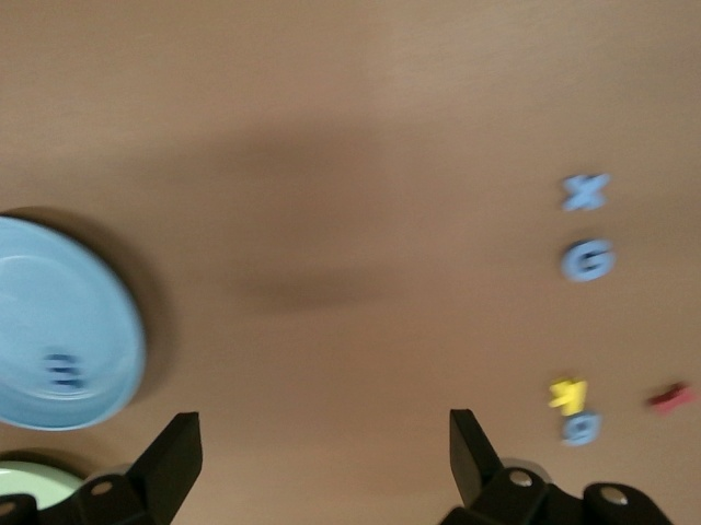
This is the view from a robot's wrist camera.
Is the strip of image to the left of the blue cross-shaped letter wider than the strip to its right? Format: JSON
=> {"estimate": "yes"}
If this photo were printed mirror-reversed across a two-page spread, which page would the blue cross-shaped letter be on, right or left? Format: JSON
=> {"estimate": "left"}
